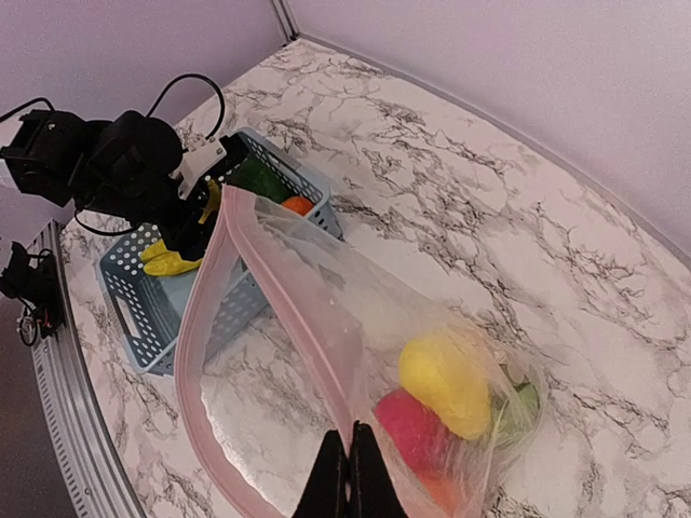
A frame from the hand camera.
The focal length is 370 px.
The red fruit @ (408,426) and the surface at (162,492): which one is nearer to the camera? The red fruit @ (408,426).
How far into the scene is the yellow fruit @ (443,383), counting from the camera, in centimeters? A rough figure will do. About 27 cm.
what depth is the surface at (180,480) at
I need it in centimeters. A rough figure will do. About 36 cm.
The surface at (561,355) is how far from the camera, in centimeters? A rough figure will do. About 33 cm.
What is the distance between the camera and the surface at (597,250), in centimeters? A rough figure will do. About 36 cm.
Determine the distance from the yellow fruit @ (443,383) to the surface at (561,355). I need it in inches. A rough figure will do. About 6 in.
